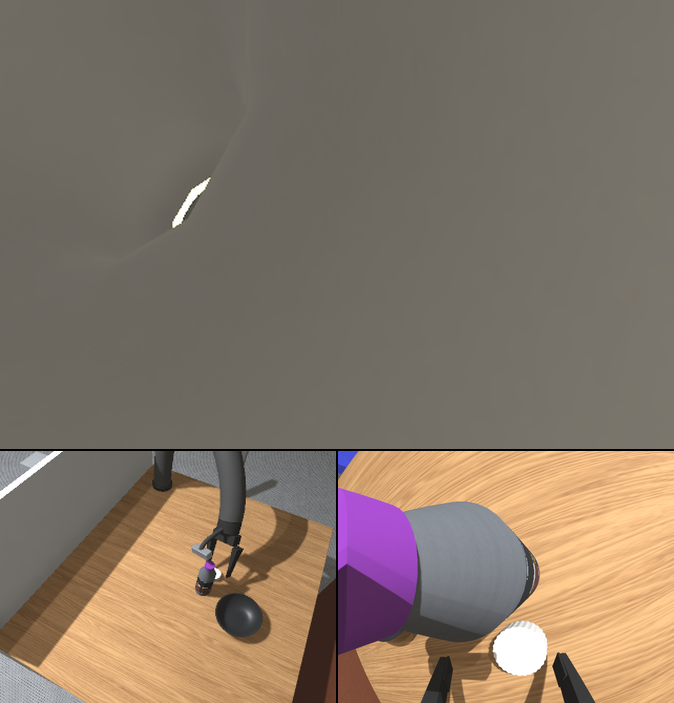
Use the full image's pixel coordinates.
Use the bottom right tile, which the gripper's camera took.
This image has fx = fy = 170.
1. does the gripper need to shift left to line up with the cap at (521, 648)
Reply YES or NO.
NO.
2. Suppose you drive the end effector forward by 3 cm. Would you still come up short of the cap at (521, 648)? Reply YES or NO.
NO.
